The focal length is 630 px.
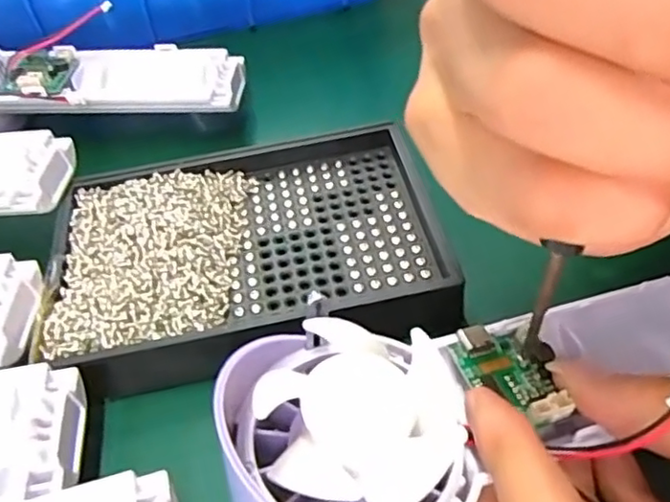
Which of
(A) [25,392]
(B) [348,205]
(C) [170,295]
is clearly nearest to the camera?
(A) [25,392]

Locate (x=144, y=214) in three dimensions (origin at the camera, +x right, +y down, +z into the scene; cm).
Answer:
(-7.1, -1.4, 23.3)

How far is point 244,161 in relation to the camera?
10.07 inches

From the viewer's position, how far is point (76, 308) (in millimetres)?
209

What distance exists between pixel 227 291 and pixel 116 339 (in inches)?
1.55

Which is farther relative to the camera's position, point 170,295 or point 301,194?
point 301,194

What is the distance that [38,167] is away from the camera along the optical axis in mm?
234

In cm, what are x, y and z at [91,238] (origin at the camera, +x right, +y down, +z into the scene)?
(-8.9, -0.5, 22.9)

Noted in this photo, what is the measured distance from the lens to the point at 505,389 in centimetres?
17.2

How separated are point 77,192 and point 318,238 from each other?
0.097 meters

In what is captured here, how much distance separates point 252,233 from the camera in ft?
0.775

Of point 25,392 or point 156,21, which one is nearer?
point 25,392

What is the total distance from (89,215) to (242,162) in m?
0.062

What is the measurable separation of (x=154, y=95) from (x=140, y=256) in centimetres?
11.6

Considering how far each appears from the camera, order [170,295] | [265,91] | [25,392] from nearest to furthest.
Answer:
[25,392] → [170,295] → [265,91]

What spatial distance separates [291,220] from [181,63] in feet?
0.374

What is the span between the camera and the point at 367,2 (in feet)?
1.204

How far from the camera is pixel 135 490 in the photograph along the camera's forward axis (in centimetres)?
16.0

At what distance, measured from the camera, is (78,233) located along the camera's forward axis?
0.231 m

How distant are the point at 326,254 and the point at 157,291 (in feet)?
0.198

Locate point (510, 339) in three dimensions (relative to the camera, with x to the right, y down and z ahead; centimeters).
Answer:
(5.1, 2.6, 18.3)

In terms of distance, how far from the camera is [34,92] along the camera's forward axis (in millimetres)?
279

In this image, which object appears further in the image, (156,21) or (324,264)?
(156,21)
